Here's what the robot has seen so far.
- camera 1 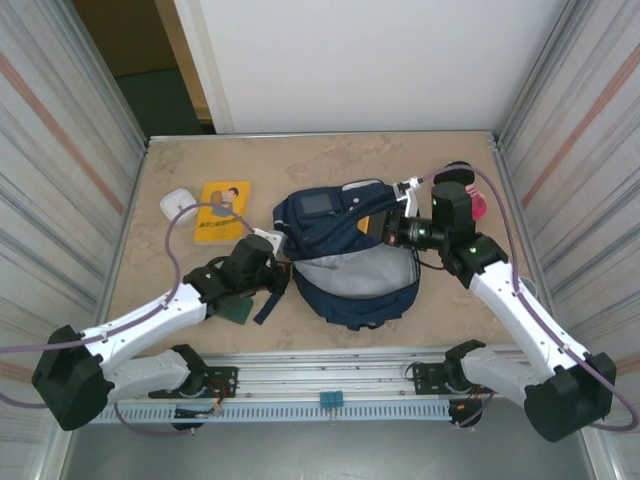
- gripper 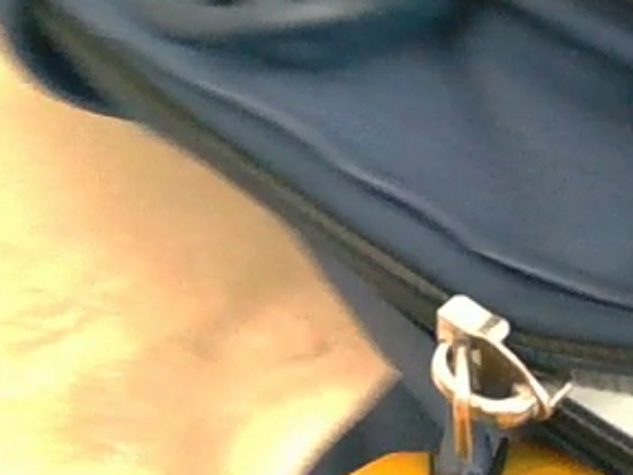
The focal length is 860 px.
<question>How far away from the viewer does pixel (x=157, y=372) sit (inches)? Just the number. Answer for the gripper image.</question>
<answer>8.1</answer>
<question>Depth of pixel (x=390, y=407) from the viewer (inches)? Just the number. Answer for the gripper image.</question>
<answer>8.1</answer>
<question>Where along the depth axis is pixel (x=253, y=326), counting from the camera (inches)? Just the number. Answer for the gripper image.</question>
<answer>8.3</answer>
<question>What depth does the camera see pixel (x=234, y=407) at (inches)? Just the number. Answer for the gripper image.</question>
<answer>8.1</answer>
